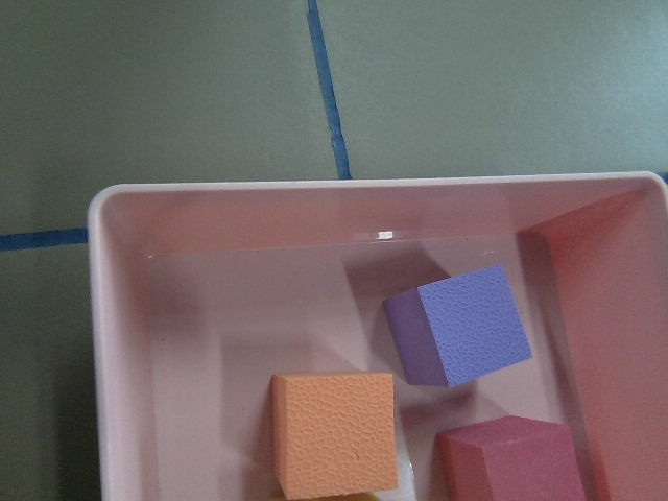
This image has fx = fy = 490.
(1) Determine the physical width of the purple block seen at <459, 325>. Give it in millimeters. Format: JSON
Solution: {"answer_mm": 83}
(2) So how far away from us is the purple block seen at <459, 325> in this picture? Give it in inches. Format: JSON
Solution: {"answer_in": 11.3}
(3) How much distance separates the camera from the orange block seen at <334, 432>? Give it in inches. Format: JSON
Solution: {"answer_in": 10.2}
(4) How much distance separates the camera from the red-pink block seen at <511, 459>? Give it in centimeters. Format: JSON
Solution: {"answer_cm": 27.8}
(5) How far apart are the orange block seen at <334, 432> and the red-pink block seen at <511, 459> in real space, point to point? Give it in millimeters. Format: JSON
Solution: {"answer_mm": 105}
